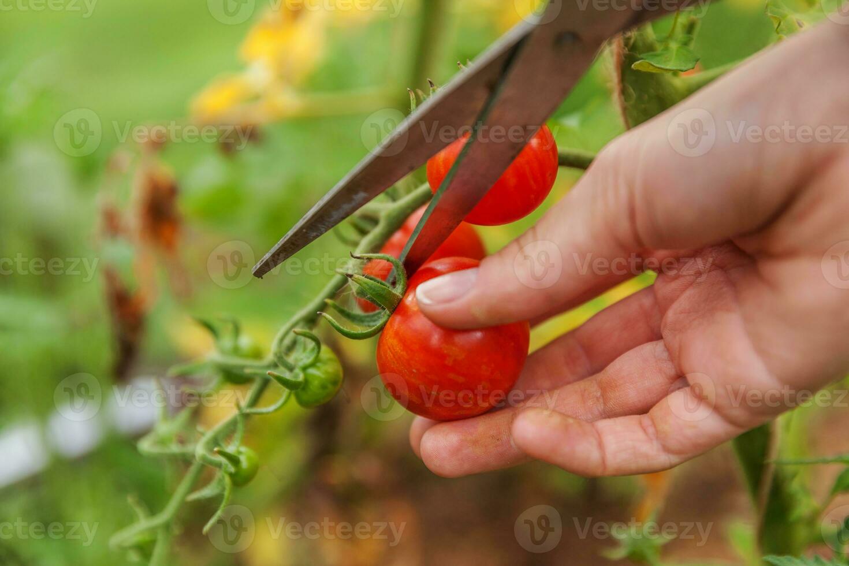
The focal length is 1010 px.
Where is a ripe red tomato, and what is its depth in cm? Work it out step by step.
Pixel: (448, 357)
Edges: (386, 327), (511, 386)
Span in the image = √((511 − 386)² + (386 − 327)²) = 138 px
True span ≈ 3.9 cm
Distance = focal length × true span / span in the image = 1010 × 3.9 / 138 = 28.5 cm
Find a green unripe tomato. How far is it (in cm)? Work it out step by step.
Pixel: (320, 380)
Edges: (305, 406), (334, 354)
Span in the image = √((334 − 305)² + (406 − 354)²) = 60 px
True span ≈ 1.7 cm
Distance = focal length × true span / span in the image = 1010 × 1.7 / 60 = 28.6 cm
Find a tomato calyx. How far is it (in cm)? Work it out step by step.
Pixel: (373, 296)
Edges: (343, 335), (398, 260)
Span in the image = √((398 − 343)² + (335 − 260)²) = 93 px
True span ≈ 2.6 cm
Distance = focal length × true span / span in the image = 1010 × 2.6 / 93 = 28.2 cm
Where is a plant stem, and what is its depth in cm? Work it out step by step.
Pixel: (339, 282)
Edges: (272, 354), (426, 183)
Span in the image = √((426 − 272)² + (354 − 183)²) = 230 px
True span ≈ 6.8 cm
Distance = focal length × true span / span in the image = 1010 × 6.8 / 230 = 29.9 cm
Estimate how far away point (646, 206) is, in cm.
25.8
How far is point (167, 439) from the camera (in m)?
0.32
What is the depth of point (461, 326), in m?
0.27
